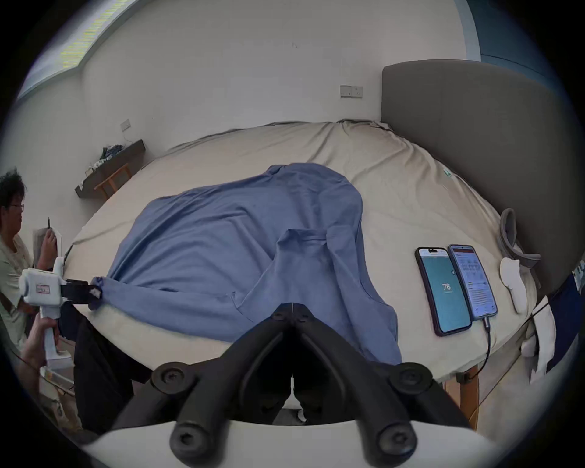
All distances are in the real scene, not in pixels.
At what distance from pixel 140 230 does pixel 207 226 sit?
0.261m

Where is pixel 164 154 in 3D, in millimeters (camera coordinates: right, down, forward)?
(-1149, -727, 1178)

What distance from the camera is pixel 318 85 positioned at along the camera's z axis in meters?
0.961

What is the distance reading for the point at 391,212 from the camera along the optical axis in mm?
342

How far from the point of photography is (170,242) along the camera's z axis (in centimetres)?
33.1

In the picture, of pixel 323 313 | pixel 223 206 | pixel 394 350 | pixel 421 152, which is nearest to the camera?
pixel 394 350

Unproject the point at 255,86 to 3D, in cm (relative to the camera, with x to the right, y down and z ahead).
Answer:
(-27.4, -111.4, 96.8)

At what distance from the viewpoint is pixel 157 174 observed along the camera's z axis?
0.751 metres

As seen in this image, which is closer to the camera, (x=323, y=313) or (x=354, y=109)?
(x=323, y=313)

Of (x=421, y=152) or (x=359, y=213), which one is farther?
(x=421, y=152)

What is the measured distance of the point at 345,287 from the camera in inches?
8.82

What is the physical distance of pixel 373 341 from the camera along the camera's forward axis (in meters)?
0.165

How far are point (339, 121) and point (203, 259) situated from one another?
138.4cm

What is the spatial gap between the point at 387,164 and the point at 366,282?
0.475 m

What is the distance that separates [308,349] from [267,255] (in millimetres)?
220

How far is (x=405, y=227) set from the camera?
308 mm

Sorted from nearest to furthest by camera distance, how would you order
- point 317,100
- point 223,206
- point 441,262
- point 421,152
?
point 441,262 < point 223,206 < point 421,152 < point 317,100

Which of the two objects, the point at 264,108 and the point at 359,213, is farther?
the point at 264,108

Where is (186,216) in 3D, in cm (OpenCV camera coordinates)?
(-27.9, -4.7, 39.9)

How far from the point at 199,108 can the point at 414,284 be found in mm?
1705

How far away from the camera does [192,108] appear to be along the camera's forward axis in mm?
1043

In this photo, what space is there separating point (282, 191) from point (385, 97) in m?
1.224

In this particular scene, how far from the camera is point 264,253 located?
0.288 m
